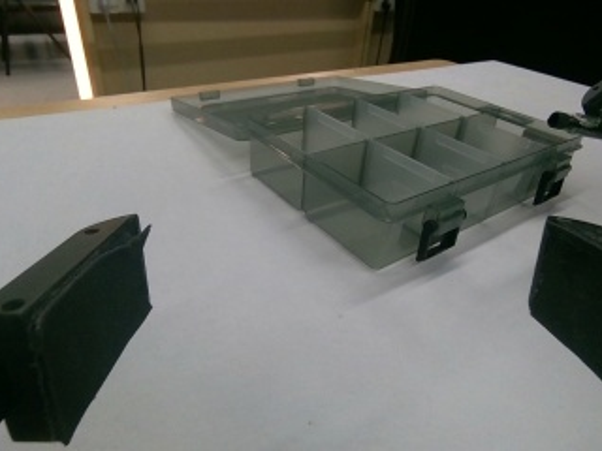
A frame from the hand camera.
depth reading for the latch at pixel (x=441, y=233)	0.208 meters
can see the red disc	no
